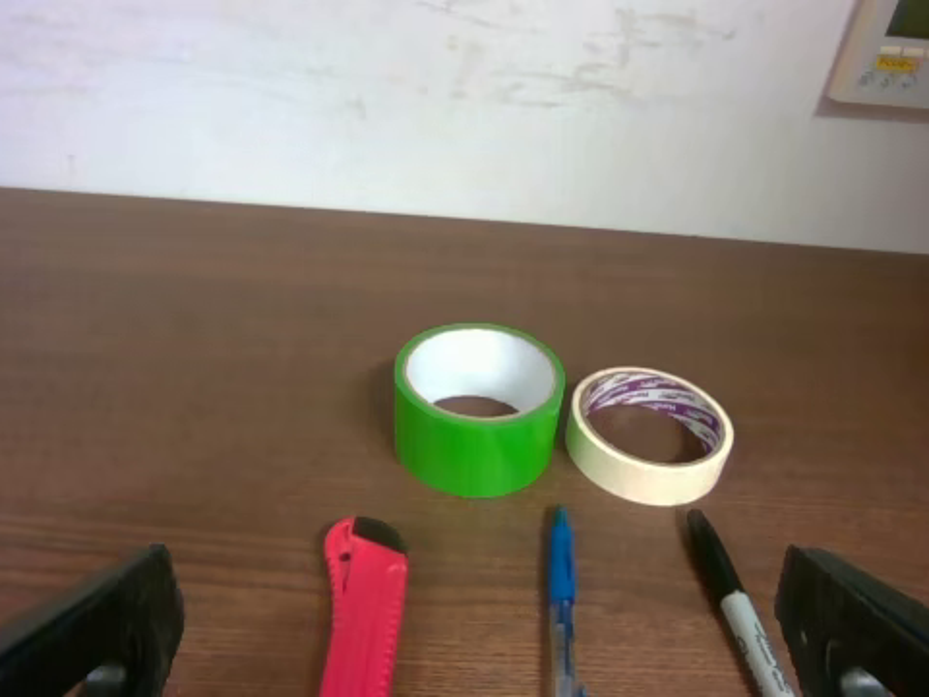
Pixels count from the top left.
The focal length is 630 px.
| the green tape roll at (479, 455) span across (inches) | 3.2 |
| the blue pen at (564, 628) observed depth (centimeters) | 26.2 |
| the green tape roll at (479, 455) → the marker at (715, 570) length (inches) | 4.8 |
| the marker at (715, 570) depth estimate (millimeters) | 291 |
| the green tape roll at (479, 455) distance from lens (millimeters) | 306 |
